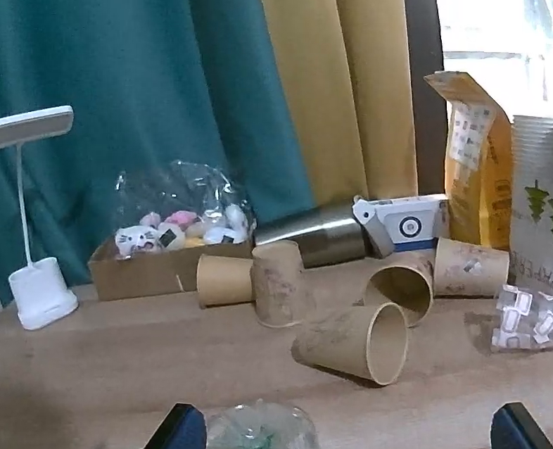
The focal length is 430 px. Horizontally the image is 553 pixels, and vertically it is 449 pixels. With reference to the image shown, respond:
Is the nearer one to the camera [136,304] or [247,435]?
[247,435]

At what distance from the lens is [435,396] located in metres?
0.330

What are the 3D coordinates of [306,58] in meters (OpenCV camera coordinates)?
(0.034, -0.230, 0.567)

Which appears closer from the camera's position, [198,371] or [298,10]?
[198,371]

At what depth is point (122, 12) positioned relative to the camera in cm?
60.8

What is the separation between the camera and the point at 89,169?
2.279 feet

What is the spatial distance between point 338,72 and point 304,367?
394 mm

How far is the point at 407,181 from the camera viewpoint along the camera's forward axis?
0.646 m

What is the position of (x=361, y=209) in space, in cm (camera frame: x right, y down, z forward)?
(11.8, -2.2, 59.7)

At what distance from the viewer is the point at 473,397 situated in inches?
12.48

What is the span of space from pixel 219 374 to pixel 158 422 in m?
0.085

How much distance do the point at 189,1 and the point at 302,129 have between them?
293mm

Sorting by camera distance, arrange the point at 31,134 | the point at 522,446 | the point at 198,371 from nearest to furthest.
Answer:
the point at 522,446 → the point at 198,371 → the point at 31,134

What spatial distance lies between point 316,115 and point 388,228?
0.198 m

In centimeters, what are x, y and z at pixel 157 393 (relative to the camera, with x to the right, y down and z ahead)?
(-12.4, 16.4, 40.2)

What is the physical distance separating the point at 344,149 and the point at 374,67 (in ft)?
0.427

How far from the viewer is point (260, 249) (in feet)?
1.659

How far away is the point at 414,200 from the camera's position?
0.627m

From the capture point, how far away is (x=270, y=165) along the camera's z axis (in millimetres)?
636

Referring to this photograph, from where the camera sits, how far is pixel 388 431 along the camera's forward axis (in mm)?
305

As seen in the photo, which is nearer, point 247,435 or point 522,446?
point 522,446

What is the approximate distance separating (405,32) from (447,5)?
1.240 m

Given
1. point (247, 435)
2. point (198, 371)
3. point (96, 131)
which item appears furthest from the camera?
point (96, 131)
